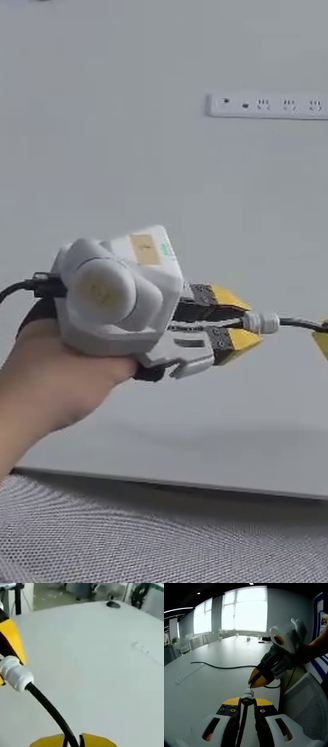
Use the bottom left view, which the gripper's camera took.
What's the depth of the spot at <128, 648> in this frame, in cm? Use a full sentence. By my estimate, the spot at <128, 648> is 52.2 cm from the camera.
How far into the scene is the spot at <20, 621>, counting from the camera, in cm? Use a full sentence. From where the picture was taken, the spot at <20, 621> is about 55.7 cm away.
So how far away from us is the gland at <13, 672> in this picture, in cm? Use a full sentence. The depth at the gland at <13, 672> is 11.1 cm.
